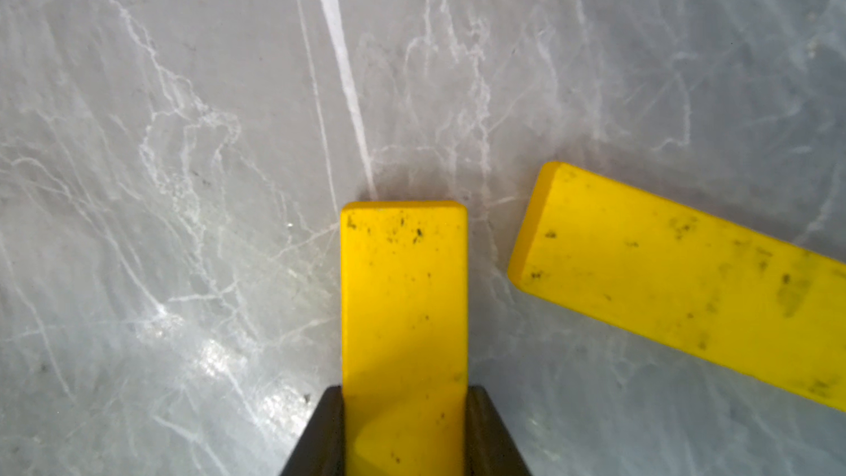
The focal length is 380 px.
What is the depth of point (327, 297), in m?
0.105
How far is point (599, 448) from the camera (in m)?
0.102
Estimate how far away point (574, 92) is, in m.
0.099
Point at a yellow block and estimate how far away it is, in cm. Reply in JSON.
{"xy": [626, 257], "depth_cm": 8.6}
